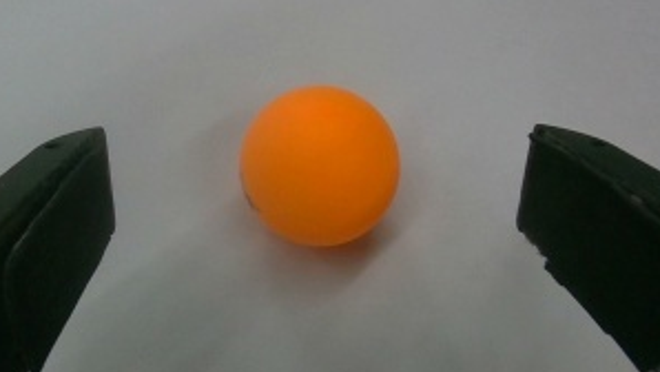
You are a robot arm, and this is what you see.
How wide is the ball at (320, 164), so I know how far to open the claw?
Answer: 38 mm
Camera-to-ball at (320, 164) range?
Answer: 107 mm
